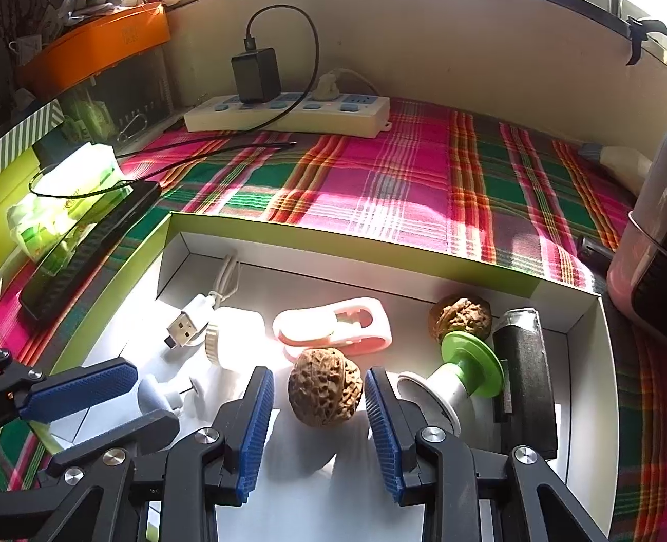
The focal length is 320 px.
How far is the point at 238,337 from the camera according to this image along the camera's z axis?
0.125 metres

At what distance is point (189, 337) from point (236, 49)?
0.453 m

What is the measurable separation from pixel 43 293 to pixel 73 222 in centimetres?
8.8

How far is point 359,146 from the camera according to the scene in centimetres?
28.3

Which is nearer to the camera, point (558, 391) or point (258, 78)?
point (558, 391)

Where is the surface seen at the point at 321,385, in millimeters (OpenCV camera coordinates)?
(-4, 40, 106)

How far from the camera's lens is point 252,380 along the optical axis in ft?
0.337

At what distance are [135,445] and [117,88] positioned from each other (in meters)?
0.485

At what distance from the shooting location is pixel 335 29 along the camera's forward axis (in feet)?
1.096

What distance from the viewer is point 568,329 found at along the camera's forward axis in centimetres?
13.3

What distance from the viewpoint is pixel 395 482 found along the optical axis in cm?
6.5

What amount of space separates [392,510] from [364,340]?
73 mm

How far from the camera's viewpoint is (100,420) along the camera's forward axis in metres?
0.116

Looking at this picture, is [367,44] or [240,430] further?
[367,44]

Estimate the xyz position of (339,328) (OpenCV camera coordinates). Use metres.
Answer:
(0.002, 0.023, 0.129)

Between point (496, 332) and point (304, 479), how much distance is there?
4.00 inches

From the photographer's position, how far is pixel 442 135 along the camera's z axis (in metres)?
0.305

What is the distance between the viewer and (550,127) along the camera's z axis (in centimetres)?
32.2

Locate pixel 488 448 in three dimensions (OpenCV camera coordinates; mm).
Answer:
(67, 73, 107)

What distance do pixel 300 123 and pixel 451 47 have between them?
226 millimetres

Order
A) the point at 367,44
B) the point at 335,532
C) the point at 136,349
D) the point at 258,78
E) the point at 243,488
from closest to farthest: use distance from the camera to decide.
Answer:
1. the point at 243,488
2. the point at 335,532
3. the point at 136,349
4. the point at 258,78
5. the point at 367,44

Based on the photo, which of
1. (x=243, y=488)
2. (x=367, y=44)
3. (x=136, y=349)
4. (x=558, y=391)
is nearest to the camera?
(x=243, y=488)
